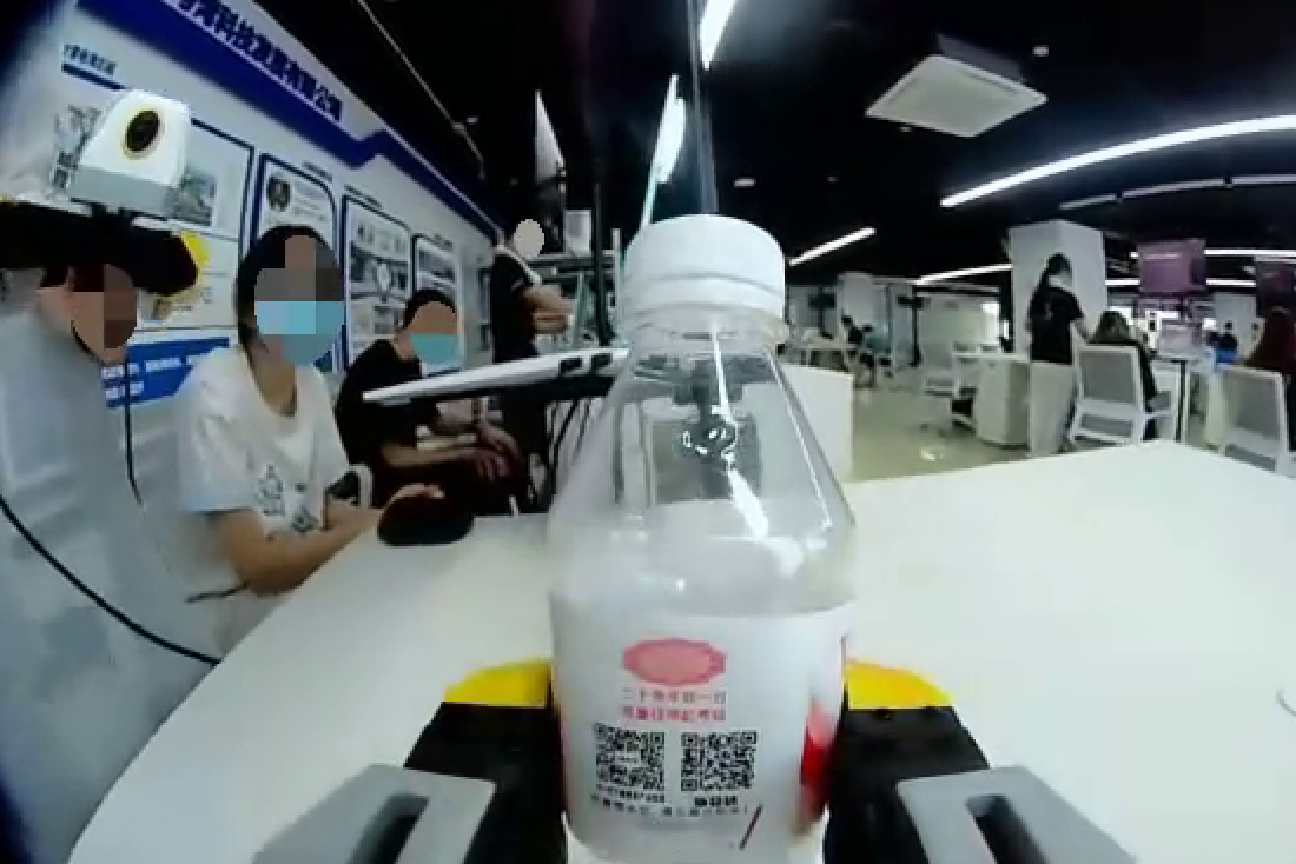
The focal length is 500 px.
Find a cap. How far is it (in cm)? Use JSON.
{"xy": [696, 260], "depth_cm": 9.4}
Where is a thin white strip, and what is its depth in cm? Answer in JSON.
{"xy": [997, 184], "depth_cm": 368.1}
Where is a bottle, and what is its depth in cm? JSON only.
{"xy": [701, 537], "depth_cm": 7.4}
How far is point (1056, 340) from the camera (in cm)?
253.3
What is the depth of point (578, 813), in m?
0.071
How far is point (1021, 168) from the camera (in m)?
3.333
